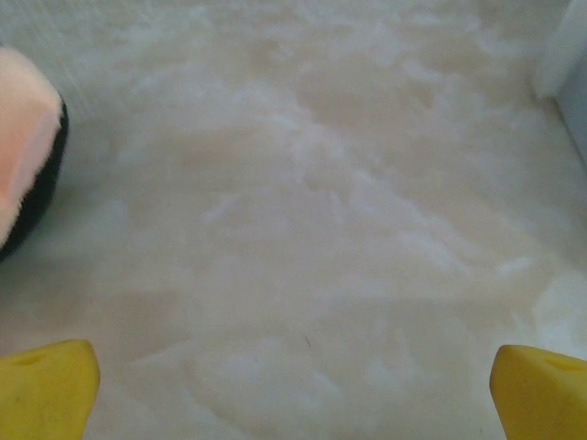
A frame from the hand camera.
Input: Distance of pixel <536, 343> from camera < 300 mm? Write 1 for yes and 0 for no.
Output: 1
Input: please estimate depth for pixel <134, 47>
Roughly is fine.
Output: 25 cm
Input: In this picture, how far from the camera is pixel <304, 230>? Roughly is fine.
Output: 16 cm
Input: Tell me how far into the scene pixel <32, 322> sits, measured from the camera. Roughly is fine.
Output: 14 cm
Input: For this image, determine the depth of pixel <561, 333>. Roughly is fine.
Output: 13 cm
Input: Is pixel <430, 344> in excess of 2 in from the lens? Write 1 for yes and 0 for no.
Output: 1
